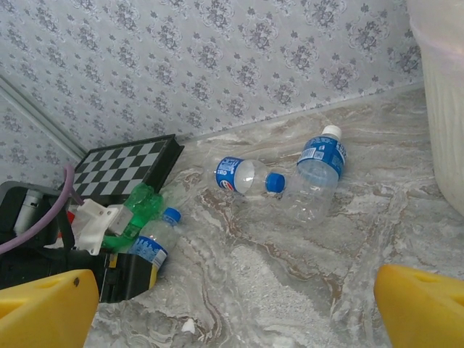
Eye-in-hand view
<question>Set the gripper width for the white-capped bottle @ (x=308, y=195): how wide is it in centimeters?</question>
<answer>That'd be about 5.9cm.</answer>
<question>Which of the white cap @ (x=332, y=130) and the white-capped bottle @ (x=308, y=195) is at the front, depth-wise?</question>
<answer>The white-capped bottle, it seems.</answer>
